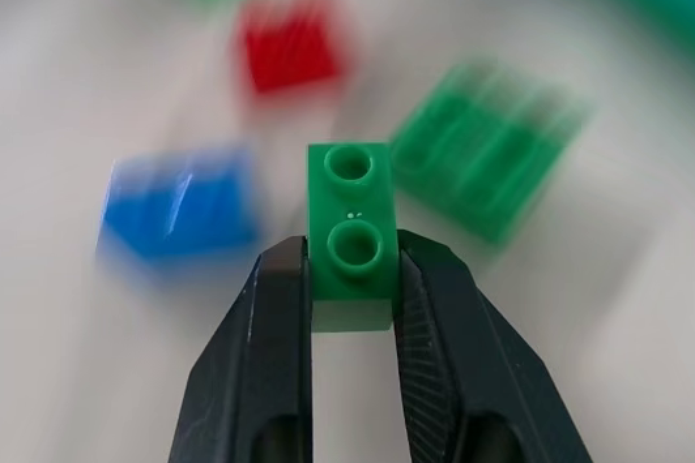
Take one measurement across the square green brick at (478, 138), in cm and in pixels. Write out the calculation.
Actual size: about 3.8 cm
Edges: (423, 103), (545, 180)
Size in the image = sqrt((545 - 423)^2 + (180 - 103)^2) = 144 px
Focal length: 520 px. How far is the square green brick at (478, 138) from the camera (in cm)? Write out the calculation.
Distance from the camera = focal length * actual size / size in the image = 520 * 3.8 / 144 = 13.7 cm
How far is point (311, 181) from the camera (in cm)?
10.0
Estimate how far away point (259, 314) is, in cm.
7.1
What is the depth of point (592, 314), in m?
0.119
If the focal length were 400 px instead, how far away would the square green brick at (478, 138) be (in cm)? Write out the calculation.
Distance from the camera = focal length * actual size / size in the image = 400 * 3.8 / 144 = 10.6 cm
